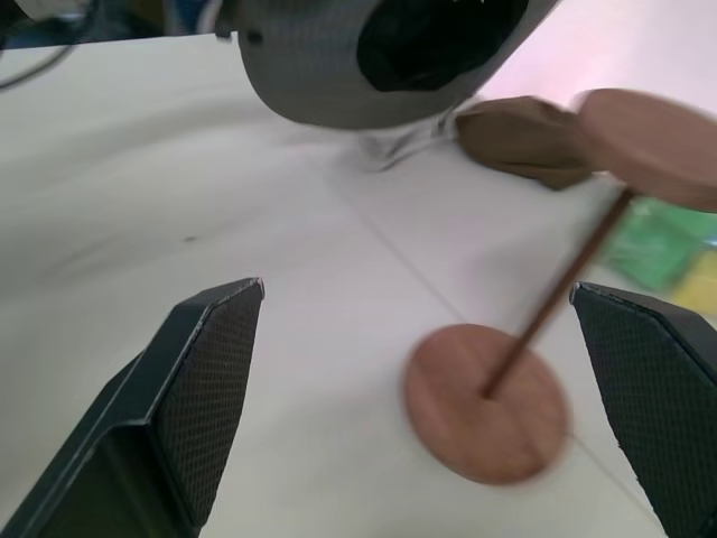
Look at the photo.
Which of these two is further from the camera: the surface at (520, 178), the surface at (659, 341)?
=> surface at (520, 178)
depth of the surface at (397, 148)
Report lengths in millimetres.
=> 591
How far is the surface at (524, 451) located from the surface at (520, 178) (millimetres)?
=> 393
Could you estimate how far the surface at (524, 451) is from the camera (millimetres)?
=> 313
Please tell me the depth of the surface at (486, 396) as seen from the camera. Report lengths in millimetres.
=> 336
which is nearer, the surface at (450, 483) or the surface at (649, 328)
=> surface at (649, 328)
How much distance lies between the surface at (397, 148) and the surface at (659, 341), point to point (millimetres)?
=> 546
